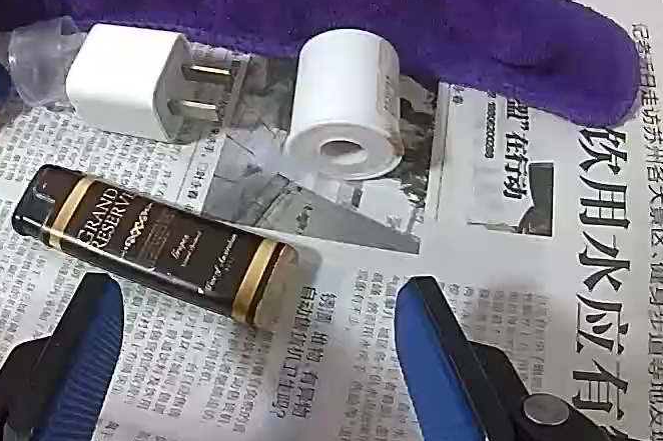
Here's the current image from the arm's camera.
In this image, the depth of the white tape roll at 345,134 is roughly 15.3 cm.
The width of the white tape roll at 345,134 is 2.7 cm.
